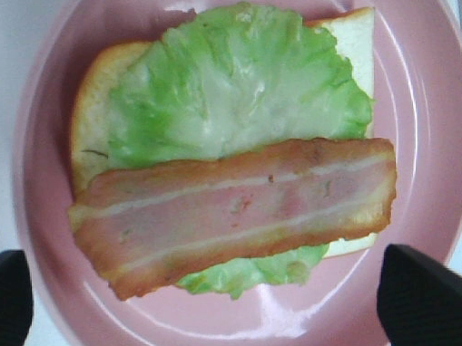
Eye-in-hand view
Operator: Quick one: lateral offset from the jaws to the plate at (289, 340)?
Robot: Right: 4.2 centimeters
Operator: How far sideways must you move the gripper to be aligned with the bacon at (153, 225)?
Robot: Left: 1.8 centimeters
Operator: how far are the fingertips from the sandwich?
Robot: Around 6.1 centimeters
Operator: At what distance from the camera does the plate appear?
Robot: Around 22.1 centimeters
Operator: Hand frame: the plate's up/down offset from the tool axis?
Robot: Down: 8.8 centimeters
